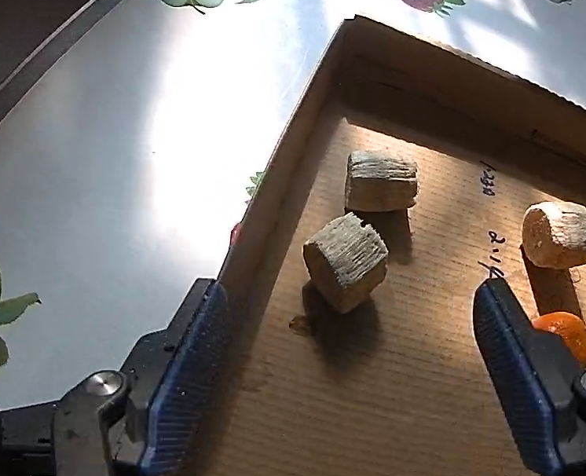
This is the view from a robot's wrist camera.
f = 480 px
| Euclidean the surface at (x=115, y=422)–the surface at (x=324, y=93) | 21.0 cm |
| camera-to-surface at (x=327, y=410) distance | 17.8 cm |
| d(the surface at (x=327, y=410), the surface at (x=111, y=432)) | 11.8 cm |
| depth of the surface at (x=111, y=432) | 7.4 cm |
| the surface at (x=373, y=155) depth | 20.7 cm |
